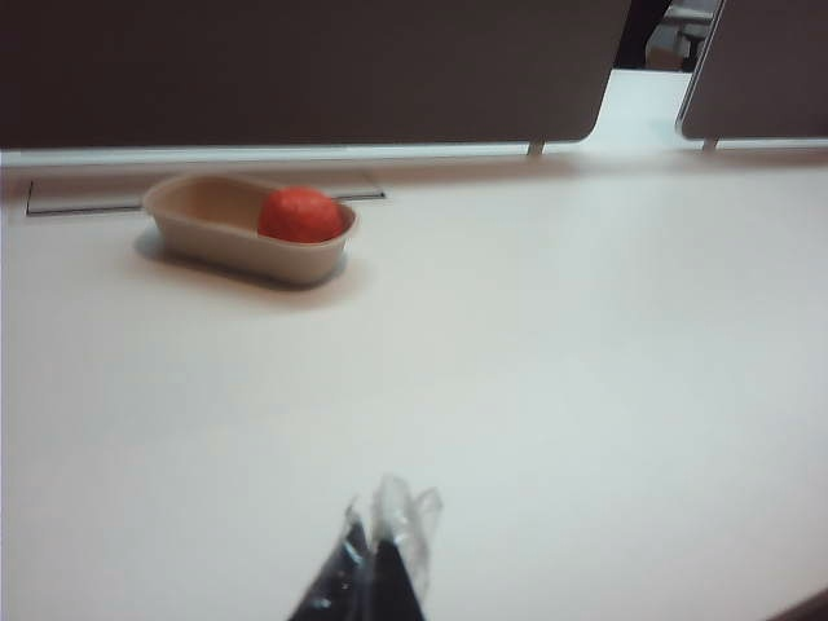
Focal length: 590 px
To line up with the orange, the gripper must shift left.
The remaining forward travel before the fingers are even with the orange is 408 mm.
